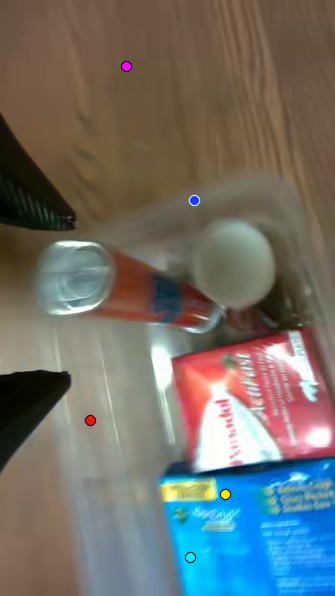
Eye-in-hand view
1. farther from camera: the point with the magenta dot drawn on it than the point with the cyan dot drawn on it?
yes
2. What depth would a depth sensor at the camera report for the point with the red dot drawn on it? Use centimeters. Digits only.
26.2
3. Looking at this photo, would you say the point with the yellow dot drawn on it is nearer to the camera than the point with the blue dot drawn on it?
yes
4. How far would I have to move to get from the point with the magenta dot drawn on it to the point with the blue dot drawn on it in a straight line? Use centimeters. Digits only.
15.3
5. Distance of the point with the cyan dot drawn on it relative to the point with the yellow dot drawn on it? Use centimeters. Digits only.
4.8
